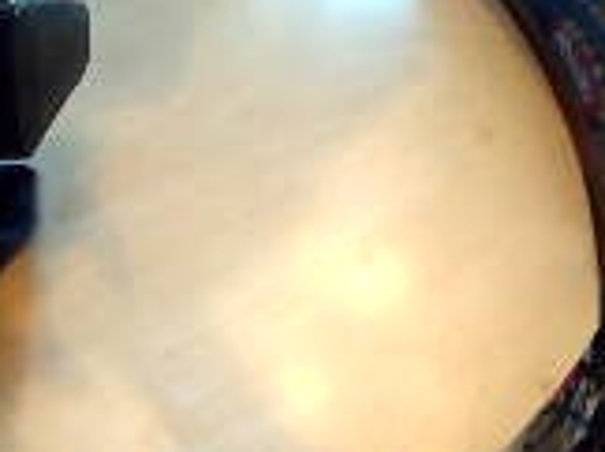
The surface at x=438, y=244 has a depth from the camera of 248 mm.
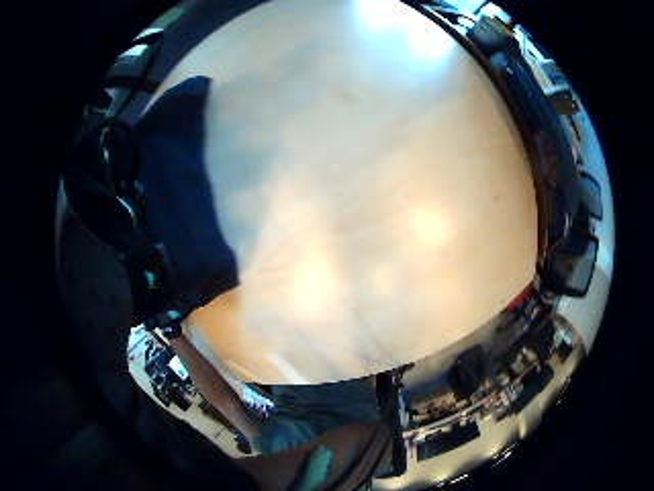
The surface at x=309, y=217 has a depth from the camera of 274 mm.
